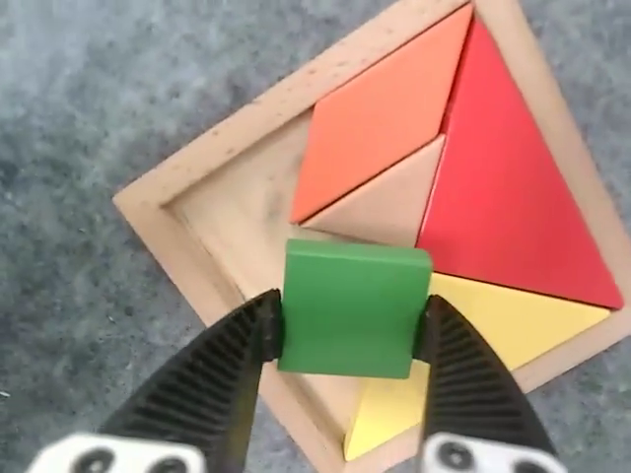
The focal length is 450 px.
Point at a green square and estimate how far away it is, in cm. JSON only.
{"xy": [355, 297], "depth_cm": 11.7}
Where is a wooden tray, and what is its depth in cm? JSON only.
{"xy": [238, 122], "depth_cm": 12.4}
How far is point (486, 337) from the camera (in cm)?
14.1
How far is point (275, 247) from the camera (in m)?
0.14
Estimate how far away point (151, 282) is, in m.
0.14
